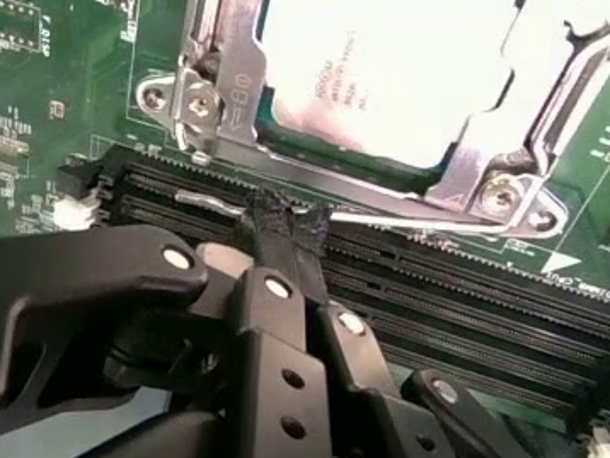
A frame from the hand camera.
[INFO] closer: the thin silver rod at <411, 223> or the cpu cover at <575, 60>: the cpu cover
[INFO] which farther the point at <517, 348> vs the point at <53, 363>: the point at <517, 348>
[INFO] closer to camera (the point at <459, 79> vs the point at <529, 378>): the point at <459, 79>
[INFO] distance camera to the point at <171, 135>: 6 in
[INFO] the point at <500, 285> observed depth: 7 in
